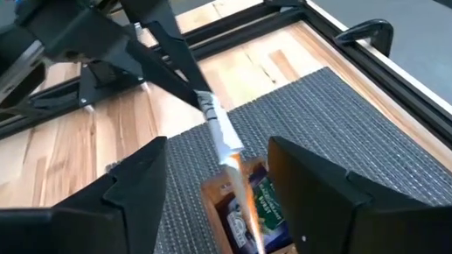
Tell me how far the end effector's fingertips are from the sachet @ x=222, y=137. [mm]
4
